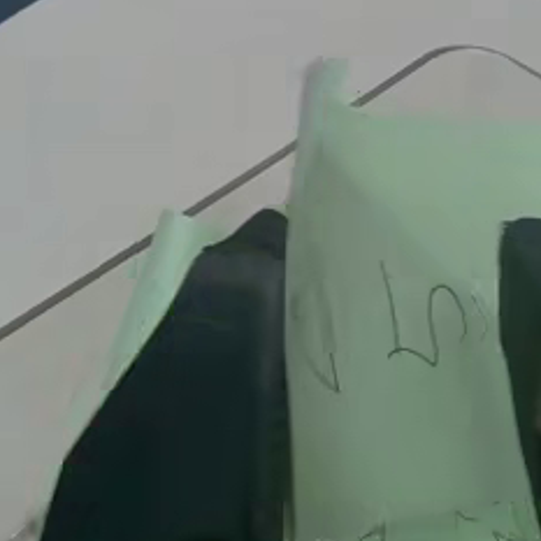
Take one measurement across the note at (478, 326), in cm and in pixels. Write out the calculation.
Actual size: about 4.6 cm
Opposite edges: (475, 508), (482, 123)
Apparent size = sqrt((482 - 475)^2 + (508 - 123)^2) = 385 px
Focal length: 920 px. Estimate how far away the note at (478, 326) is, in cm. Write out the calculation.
Distance from the camera = focal length * actual size / apparent size = 920 * 4.6 / 385 = 11.0 cm
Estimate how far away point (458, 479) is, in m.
0.096
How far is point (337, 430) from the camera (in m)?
0.092
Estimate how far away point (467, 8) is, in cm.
36.9
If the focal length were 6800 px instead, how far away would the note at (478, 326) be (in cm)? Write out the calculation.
Distance from the camera = focal length * actual size / apparent size = 6800 * 4.6 / 385 = 81.2 cm
